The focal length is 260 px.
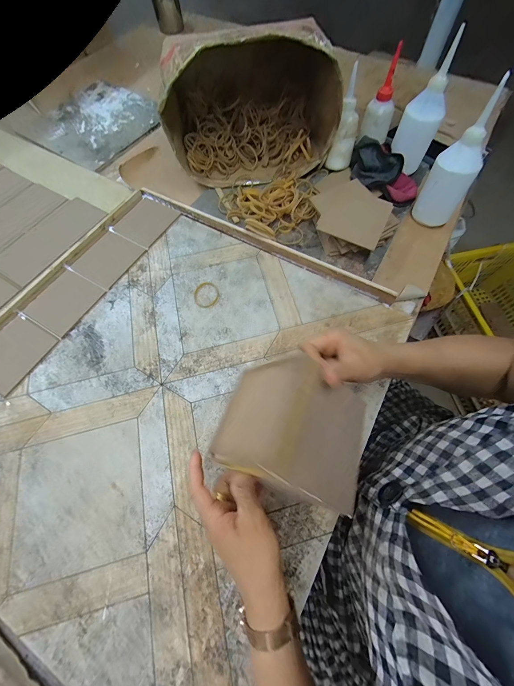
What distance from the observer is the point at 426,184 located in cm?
45.5

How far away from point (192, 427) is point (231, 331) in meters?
0.156

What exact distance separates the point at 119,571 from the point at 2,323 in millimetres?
424

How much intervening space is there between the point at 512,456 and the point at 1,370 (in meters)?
0.652

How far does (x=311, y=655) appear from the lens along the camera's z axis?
1.216ft

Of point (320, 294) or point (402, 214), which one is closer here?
point (320, 294)

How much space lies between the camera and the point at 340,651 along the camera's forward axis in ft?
1.206

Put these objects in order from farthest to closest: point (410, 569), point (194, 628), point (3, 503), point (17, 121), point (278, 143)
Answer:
1. point (17, 121)
2. point (278, 143)
3. point (3, 503)
4. point (194, 628)
5. point (410, 569)

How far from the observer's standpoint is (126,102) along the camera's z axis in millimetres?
688

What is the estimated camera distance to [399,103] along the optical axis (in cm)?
64.3

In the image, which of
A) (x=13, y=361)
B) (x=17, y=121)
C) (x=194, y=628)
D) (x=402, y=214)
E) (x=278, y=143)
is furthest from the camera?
(x=17, y=121)

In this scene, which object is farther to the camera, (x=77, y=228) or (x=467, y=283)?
(x=467, y=283)

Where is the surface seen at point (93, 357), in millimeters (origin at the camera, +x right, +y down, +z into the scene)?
(-261, 19, 432)

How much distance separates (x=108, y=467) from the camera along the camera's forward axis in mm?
371

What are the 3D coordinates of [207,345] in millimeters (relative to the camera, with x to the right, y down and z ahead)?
(-78, 0, 428)

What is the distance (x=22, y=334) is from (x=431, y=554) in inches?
24.14

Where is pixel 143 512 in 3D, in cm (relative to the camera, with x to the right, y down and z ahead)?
(-14.3, 21.2, 35.1)

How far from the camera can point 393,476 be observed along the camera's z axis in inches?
10.17

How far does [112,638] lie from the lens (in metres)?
0.309

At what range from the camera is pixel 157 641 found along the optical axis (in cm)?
30.7

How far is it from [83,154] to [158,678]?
91.7 centimetres

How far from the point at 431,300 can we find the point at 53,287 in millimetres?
905
